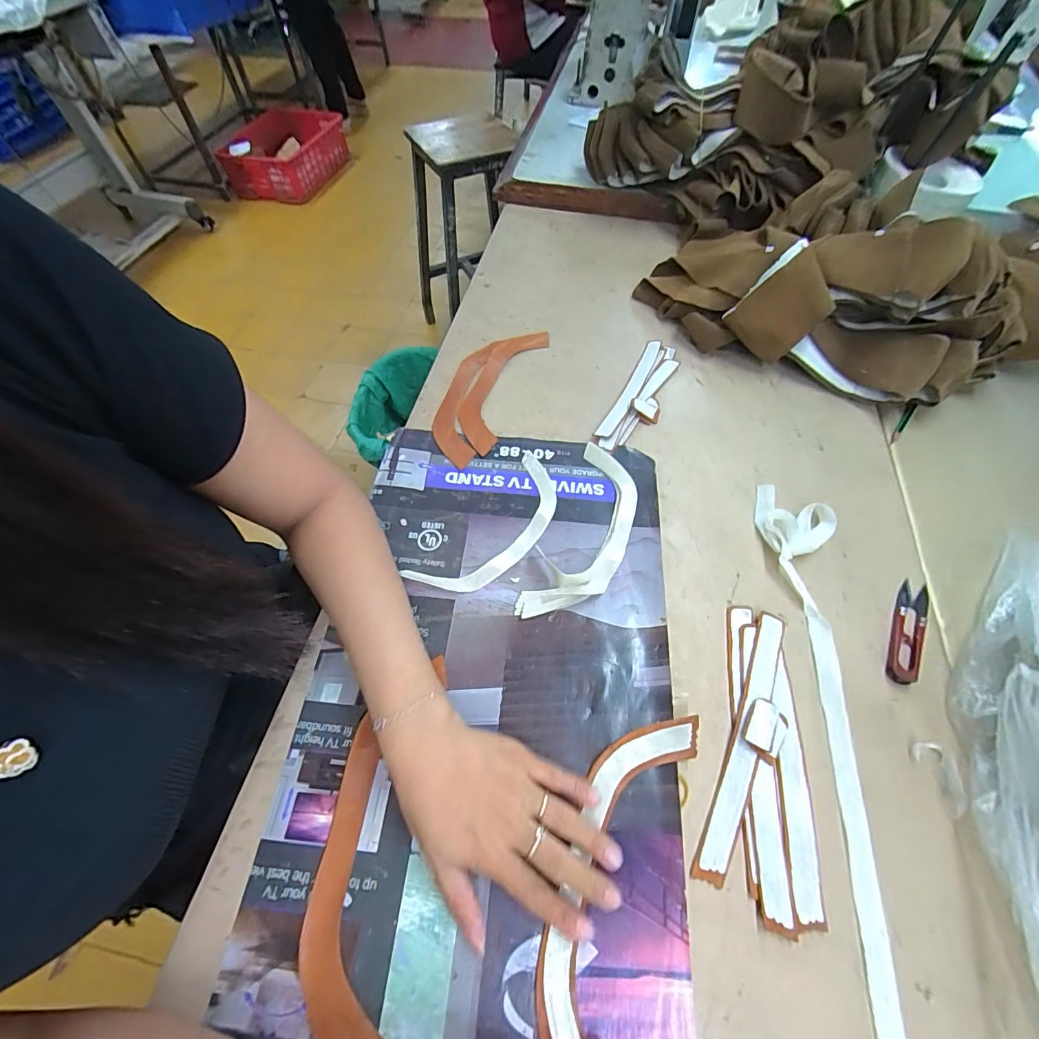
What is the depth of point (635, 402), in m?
0.511
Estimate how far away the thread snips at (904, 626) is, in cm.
37.4
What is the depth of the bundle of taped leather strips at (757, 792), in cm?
32.9
